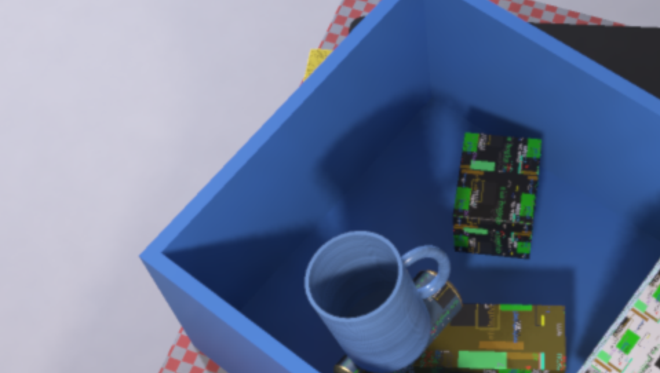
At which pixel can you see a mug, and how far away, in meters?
(365, 285), 1.086 meters

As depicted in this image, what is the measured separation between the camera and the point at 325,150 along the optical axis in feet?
3.966

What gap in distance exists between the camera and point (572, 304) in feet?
3.984

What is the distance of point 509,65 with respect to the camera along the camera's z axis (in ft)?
3.869

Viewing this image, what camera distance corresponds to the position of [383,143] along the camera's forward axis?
1.318 m

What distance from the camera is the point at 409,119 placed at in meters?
1.339

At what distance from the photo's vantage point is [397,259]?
3.233ft

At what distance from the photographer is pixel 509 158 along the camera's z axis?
121.0 cm

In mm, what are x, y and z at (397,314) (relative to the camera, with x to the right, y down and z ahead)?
(56, 106, 988)

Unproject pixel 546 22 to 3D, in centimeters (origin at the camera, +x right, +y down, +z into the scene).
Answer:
(25.2, -19.1, 139.0)

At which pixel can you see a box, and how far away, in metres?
[495,351], 1.125 metres

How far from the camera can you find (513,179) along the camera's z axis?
3.930ft
